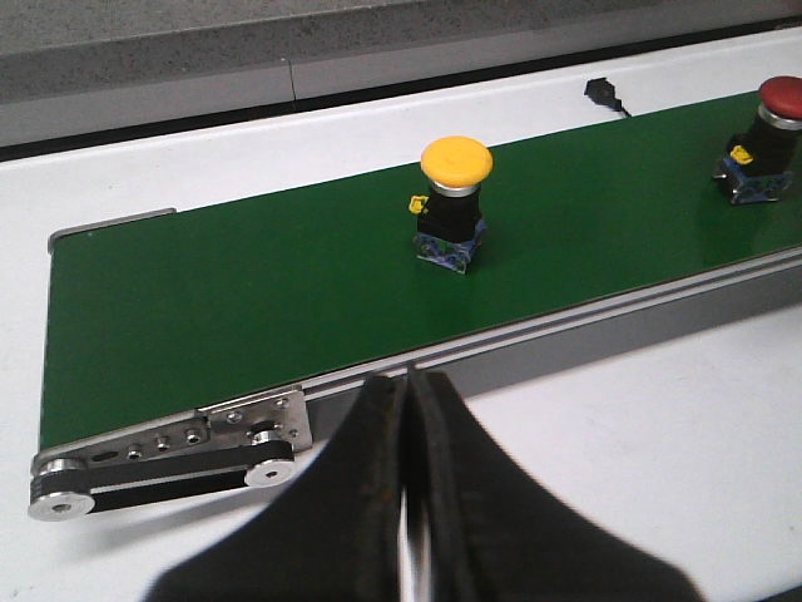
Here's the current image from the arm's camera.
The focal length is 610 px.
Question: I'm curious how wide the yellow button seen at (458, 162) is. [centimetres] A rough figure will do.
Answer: about 4 centimetres

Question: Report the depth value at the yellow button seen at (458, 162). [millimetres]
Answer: about 320 millimetres

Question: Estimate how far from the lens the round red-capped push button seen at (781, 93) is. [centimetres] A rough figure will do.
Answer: about 36 centimetres

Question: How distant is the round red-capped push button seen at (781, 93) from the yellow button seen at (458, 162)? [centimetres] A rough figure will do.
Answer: about 20 centimetres

